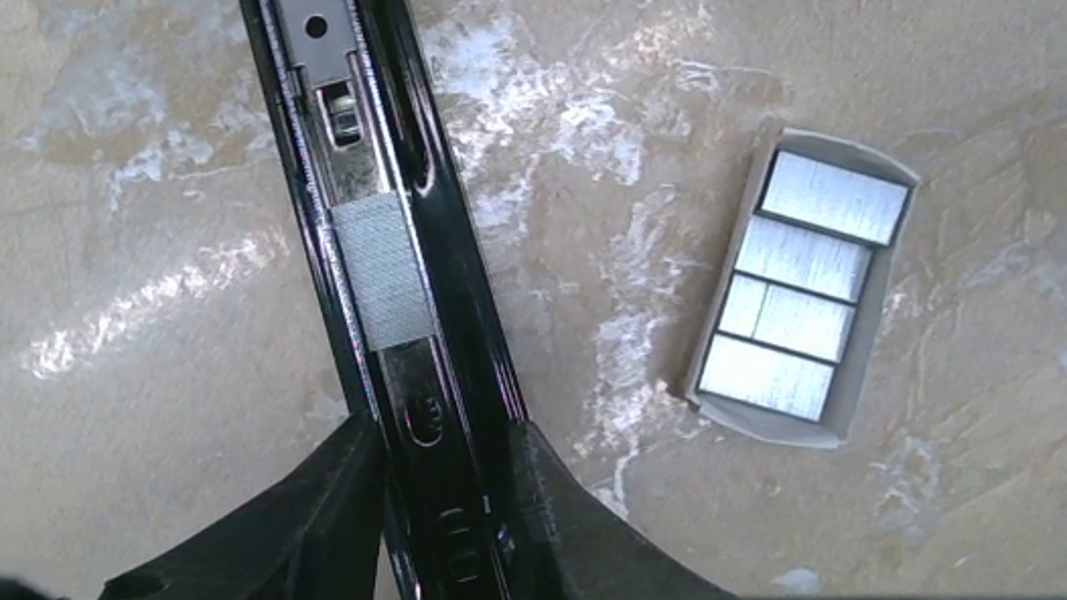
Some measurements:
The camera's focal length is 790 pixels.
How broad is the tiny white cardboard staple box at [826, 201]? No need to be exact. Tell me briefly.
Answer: Looks like 3 centimetres.
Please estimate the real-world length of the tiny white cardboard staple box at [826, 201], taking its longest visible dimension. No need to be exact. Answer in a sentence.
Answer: It measures roughly 6 centimetres.
